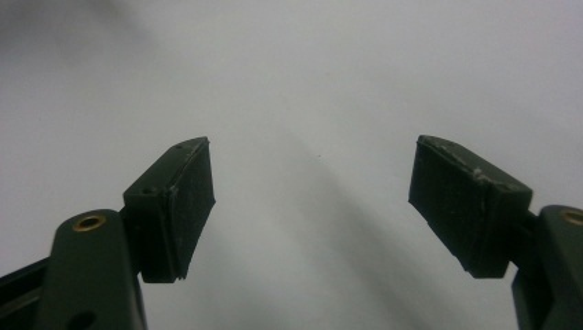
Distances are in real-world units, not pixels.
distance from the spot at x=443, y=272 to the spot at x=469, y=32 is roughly 6 inches
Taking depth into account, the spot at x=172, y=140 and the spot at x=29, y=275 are 5 inches apart.
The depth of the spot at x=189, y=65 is 9 inches.
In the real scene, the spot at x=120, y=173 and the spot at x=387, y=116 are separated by 6 inches, point to point.
